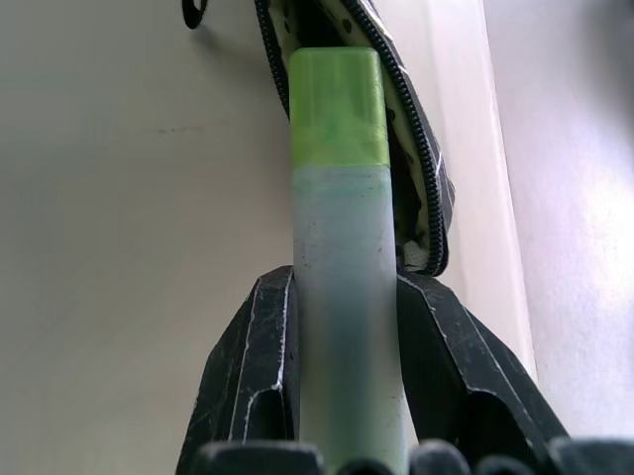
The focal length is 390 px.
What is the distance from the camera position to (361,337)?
0.08m

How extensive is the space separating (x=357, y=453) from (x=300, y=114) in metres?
0.08

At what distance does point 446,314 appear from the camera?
0.07m

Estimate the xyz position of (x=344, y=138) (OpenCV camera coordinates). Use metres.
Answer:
(0.007, -0.023, 0.090)

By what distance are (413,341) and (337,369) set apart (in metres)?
0.02

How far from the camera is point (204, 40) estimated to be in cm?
17.2

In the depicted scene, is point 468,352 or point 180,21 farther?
point 180,21

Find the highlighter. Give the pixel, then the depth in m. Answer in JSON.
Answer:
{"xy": [341, 247], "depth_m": 0.086}

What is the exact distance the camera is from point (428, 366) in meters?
0.07

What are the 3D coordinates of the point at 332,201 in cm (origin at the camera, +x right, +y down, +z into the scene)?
(0.5, -0.8, 8.8)

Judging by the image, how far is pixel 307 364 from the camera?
3.31 inches

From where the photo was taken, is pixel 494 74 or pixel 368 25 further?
pixel 494 74

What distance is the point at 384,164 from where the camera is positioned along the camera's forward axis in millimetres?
91

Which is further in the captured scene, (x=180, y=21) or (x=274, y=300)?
(x=180, y=21)

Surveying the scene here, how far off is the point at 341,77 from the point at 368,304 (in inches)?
2.10

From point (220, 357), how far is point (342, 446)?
0.04m

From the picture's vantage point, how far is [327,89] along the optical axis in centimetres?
9.2

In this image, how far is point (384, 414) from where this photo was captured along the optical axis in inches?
3.30
